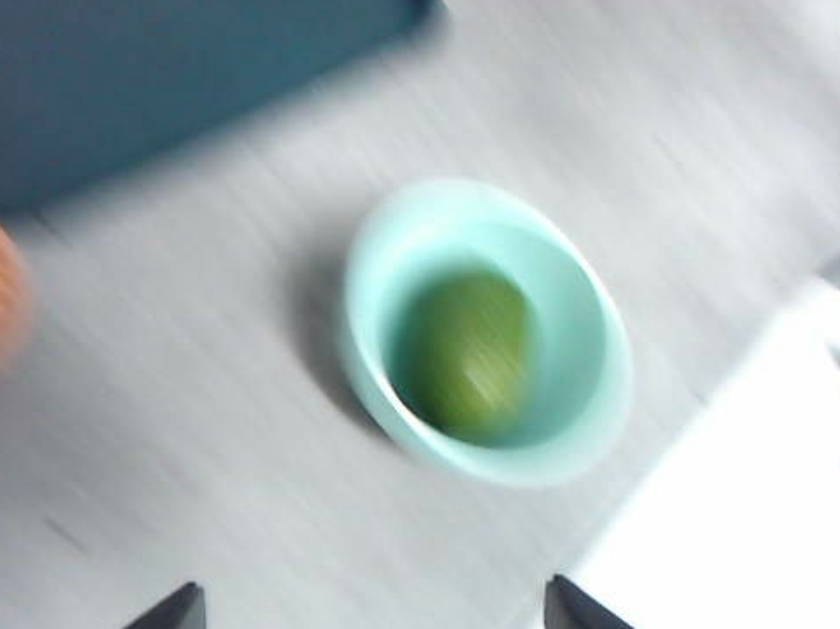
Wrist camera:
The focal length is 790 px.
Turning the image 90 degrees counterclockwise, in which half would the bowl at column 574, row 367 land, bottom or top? top
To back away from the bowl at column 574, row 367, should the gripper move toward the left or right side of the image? left
